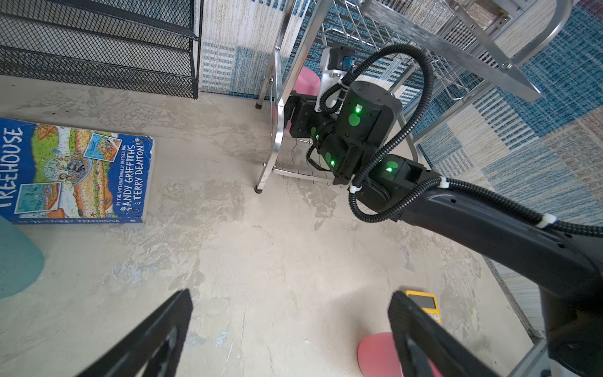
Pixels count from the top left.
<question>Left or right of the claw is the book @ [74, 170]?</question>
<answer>left</answer>
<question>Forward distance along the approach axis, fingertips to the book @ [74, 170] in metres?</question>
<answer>~0.216 meters</answer>
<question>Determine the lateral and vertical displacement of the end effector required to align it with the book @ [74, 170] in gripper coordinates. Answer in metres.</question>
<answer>left by 0.301 meters, then down by 0.032 meters</answer>
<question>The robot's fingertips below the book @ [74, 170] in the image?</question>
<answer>yes</answer>
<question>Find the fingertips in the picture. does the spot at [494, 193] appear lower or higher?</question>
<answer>higher</answer>
